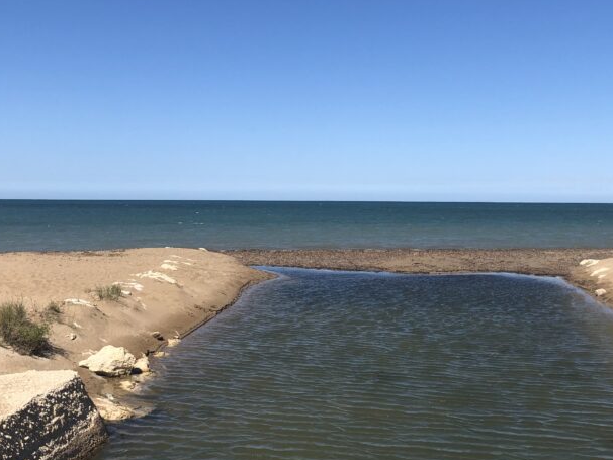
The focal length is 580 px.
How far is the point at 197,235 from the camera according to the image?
225 ft

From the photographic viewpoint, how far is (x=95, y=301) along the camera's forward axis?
2240cm

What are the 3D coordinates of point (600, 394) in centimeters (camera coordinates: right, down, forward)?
(782, 436, 1564)

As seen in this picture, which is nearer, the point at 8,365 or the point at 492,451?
the point at 492,451

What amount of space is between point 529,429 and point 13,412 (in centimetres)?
1046

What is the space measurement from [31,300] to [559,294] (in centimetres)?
2622

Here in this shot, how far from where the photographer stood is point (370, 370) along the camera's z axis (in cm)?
1755

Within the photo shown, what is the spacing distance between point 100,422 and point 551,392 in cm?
1129

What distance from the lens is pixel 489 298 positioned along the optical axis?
3037 cm

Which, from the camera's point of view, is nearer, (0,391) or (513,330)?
(0,391)

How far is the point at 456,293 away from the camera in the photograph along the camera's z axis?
105 feet

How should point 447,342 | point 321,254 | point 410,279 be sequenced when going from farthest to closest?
point 321,254 → point 410,279 → point 447,342

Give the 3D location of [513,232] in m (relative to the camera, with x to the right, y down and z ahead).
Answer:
(27.02, 0.22, 75.20)

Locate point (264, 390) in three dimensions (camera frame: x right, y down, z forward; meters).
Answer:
(-1.11, 4.26, 15.81)

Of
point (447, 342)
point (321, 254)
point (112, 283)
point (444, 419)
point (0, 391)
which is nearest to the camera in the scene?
point (0, 391)

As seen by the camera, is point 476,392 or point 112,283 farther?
point 112,283

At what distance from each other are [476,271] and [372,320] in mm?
18656

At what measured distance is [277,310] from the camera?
27422 millimetres

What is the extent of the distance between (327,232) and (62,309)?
2198 inches

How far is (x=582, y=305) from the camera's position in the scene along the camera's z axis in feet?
94.8

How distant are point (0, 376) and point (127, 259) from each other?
85.6ft

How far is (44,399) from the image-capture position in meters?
11.2

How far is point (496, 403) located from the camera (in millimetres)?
14736
